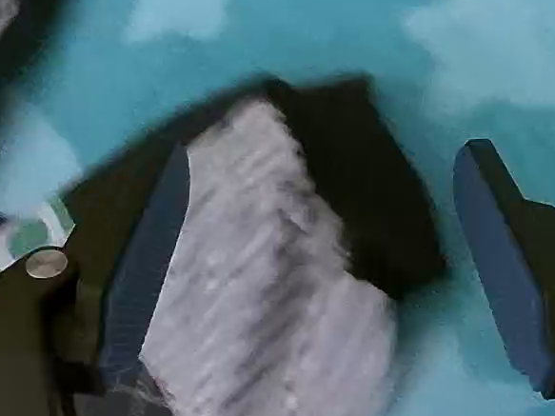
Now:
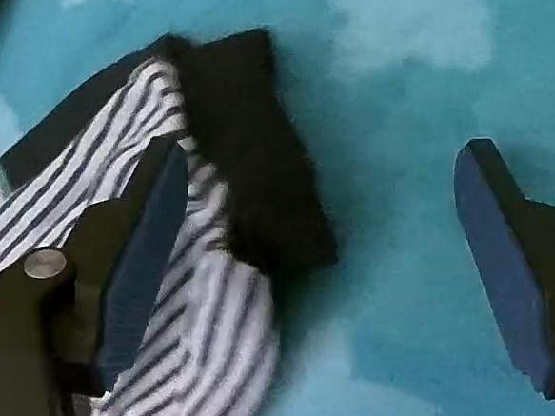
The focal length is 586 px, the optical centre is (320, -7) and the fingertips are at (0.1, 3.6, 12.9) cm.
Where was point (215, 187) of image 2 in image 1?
[326, 215]
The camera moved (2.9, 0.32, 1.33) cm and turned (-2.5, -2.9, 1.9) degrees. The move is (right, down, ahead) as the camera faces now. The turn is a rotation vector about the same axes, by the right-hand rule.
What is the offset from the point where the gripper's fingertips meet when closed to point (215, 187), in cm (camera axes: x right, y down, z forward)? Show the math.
In image 1: (326, 215)
Lens distortion: large, but it has little effect on this depth
With the camera's turn undone = (326, 215) rotated by (2.5, 2.9, -1.9) degrees = (362, 186)
Shift in x = 362 - 215 = 147 px
Pixels from centre = 362 - 320 = 42 px
Depth = (focal length * move right - pixels from centre * move ahead) / shift = (586 * 2.9 - 42 * 1.33) / 147 = (1699.4 - 55.86) / 147 = 1643.54 / 147 = 11.2 cm
Right of the camera ~ -2.1 cm
Down from the camera ~ 3.9 cm
From the fingertips = (right, down, depth) - fingertips = (-2.1, 3.9, 11.2) - (0.1, 3.6, 12.9) = (-2.2, 0.3, -1.7) cm
Would closing now pinch that exact spot? maybe
